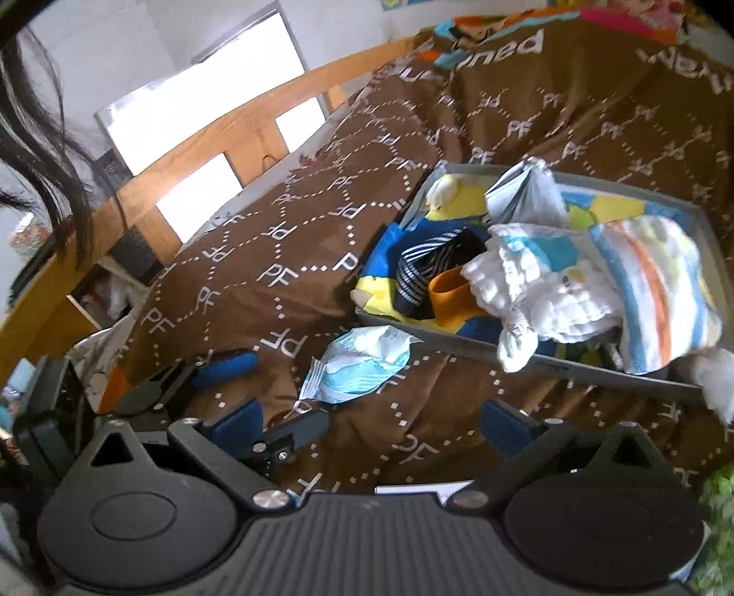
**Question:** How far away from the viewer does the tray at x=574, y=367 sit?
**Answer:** The tray at x=574, y=367 appears at a camera distance of 21.0 centimeters.

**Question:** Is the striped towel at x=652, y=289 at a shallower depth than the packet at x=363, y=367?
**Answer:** Yes.

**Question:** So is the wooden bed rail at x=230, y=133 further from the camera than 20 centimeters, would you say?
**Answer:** Yes.

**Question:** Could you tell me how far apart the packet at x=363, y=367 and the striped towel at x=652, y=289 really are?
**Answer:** The packet at x=363, y=367 and the striped towel at x=652, y=289 are 21.6 centimeters apart.

